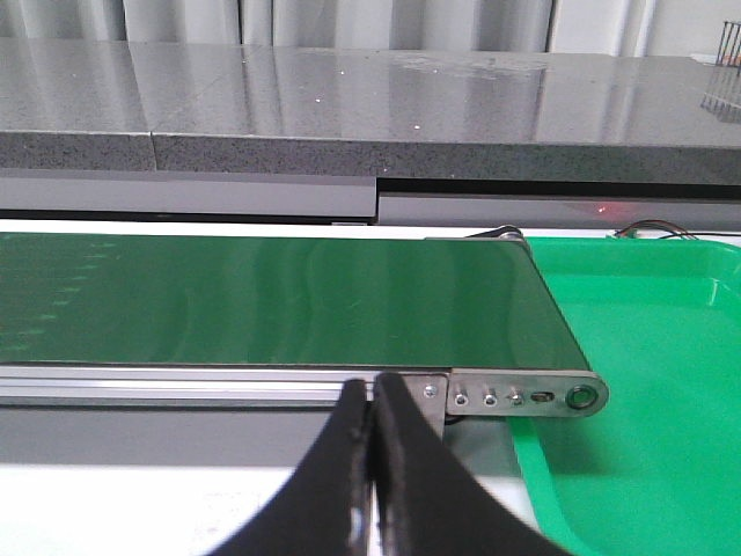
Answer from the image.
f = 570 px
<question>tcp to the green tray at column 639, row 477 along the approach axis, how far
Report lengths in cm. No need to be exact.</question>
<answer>Roughly 16cm ahead of the tips.</answer>
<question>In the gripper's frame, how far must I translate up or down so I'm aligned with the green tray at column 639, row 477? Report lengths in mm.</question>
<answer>It's 151mm down.</answer>
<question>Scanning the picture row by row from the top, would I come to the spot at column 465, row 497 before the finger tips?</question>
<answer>No.</answer>
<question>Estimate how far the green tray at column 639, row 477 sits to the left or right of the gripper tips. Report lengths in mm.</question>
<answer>Around 147mm to the right.</answer>
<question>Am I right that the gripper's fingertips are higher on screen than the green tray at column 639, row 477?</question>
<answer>Yes.</answer>
